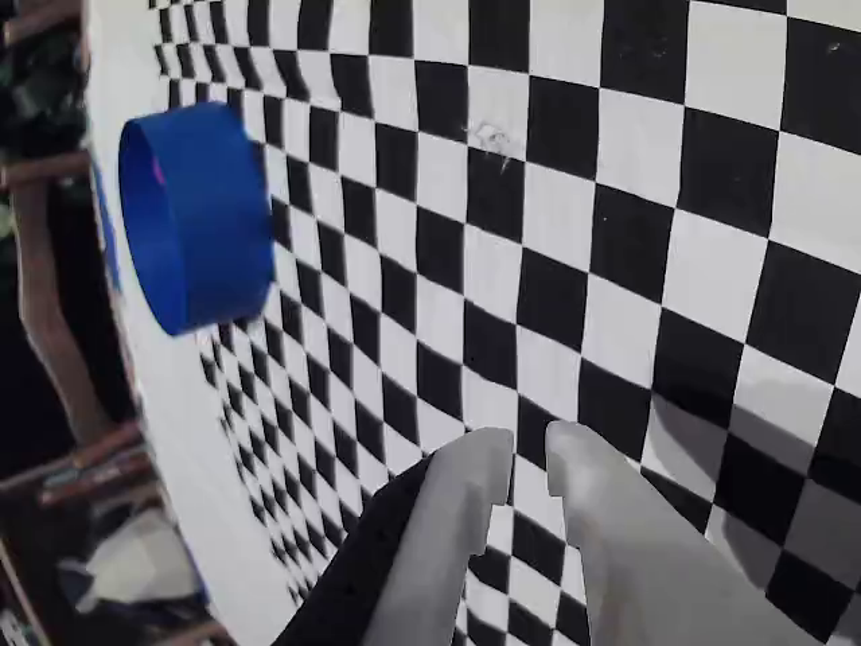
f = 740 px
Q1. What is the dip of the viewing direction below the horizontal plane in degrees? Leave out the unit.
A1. 33

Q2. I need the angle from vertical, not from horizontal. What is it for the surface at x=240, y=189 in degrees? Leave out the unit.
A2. 0

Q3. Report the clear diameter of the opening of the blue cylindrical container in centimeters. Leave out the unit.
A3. 9.9

